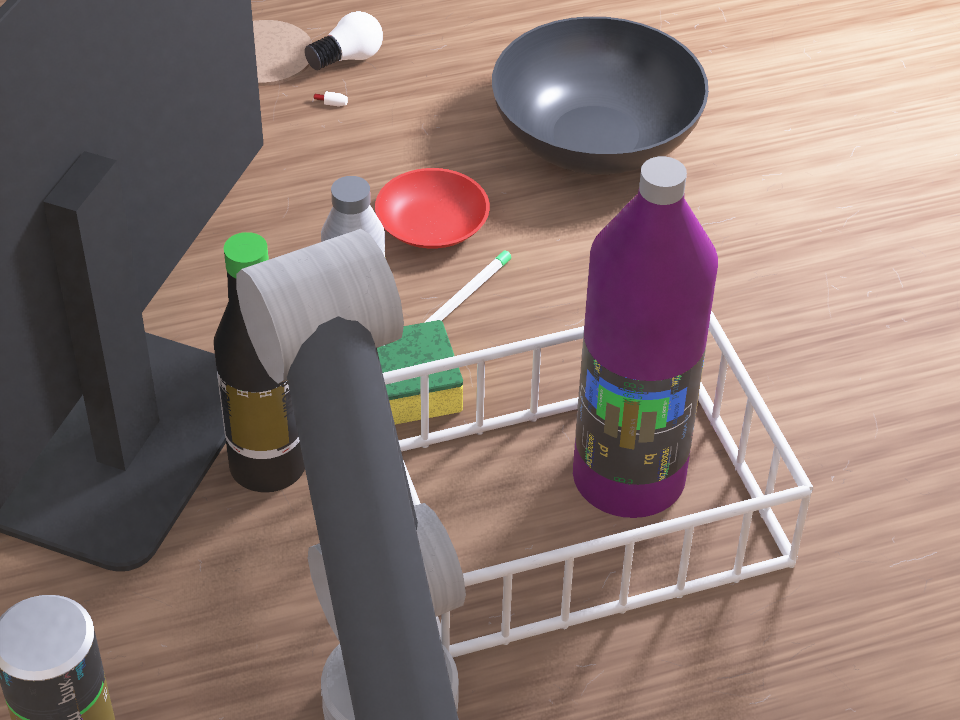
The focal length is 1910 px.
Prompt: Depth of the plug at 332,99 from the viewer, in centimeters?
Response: Roughly 176 centimeters.

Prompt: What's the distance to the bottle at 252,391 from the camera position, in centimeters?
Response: Roughly 137 centimeters.

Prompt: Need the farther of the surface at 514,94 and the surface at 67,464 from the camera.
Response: The surface at 514,94.

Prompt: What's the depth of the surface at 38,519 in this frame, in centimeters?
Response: Roughly 143 centimeters.

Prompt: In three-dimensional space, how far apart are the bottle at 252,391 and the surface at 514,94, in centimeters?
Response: Roughly 49 centimeters.

